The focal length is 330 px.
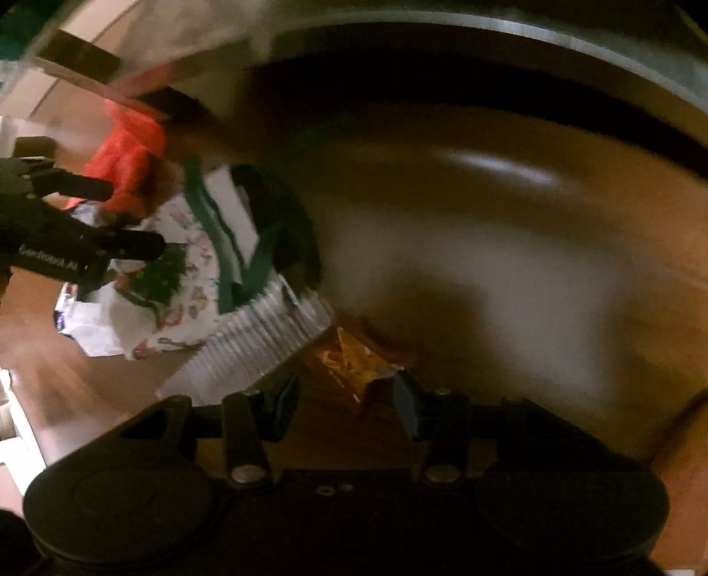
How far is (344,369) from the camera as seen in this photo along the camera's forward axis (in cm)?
22.5

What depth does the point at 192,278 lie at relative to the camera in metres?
0.251

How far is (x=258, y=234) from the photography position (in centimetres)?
22.0

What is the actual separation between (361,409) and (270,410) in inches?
6.31

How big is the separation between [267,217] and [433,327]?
0.142 metres

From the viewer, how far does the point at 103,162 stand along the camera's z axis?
25.1cm

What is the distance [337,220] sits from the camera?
0.236 metres

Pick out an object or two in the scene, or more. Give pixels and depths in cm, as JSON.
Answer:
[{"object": "floor", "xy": [509, 266], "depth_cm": 20.3}, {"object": "orange wrapper", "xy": [349, 363], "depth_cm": 22.3}]

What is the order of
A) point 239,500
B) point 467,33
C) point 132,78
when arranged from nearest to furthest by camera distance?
point 239,500 < point 467,33 < point 132,78

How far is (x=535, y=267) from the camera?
0.648 feet

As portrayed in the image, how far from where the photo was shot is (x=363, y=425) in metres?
0.245

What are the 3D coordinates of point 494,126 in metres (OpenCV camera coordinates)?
(0.105, -0.126, 0.196)

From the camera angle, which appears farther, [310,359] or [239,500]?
[310,359]

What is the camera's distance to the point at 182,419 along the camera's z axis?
0.244 feet

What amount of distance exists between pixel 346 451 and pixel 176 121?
36.2 centimetres

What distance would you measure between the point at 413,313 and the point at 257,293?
0.363 ft

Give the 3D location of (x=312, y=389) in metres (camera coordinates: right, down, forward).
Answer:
(-0.029, 0.069, 0.257)

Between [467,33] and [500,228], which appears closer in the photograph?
[467,33]
